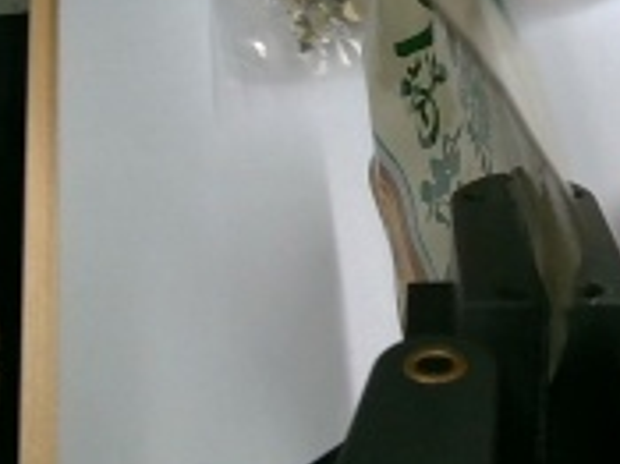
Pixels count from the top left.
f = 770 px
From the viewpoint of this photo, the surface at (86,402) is 10.0 in away.
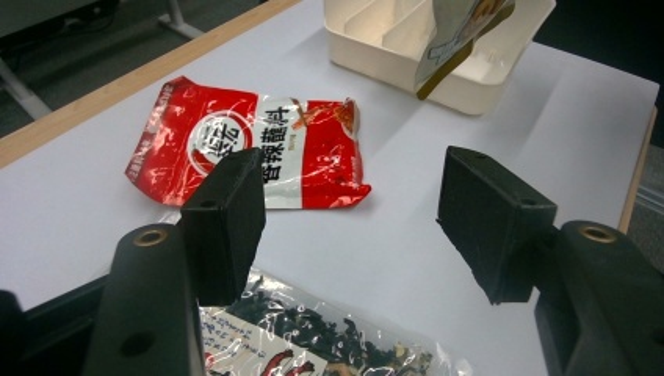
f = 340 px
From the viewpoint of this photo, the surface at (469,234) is 3.7 in away.
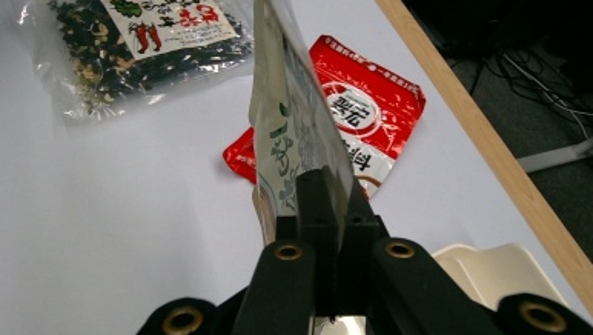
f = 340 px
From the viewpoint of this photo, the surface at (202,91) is 14.6 in away.
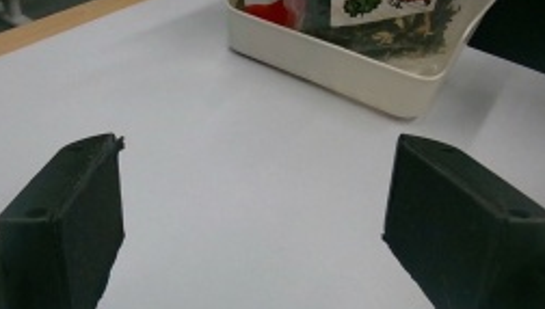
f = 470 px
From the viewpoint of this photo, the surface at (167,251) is 11.6 in away.
